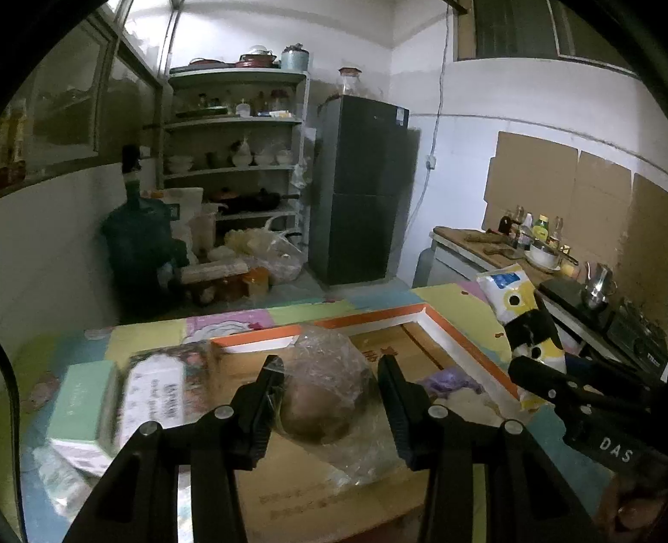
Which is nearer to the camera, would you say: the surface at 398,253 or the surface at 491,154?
surface at 491,154
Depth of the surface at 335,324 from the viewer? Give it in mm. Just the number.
321
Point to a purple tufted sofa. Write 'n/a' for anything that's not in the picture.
n/a
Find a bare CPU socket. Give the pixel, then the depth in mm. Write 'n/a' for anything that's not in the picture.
n/a
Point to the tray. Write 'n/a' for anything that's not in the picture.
459,336
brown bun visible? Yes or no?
Yes
